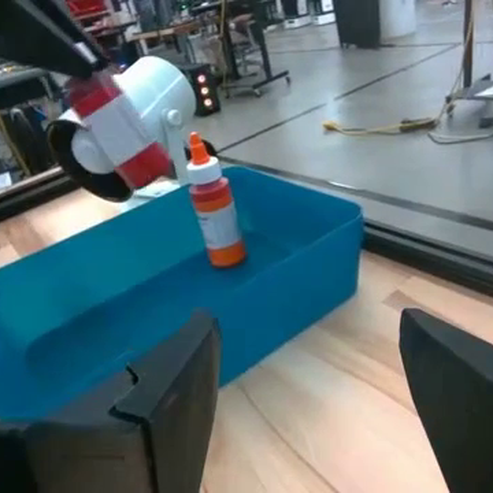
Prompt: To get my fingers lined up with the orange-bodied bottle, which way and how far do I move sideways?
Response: 53 mm left

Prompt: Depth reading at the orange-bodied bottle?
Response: 380 mm

